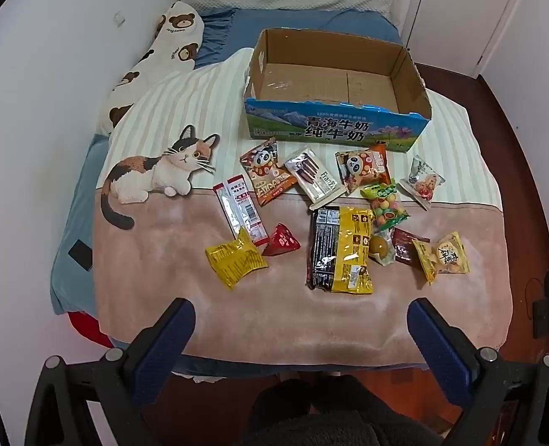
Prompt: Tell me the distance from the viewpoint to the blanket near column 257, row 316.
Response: 42.5cm

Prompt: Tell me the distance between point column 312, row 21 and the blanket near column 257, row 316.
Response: 160.1cm

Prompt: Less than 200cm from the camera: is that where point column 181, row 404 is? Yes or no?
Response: Yes

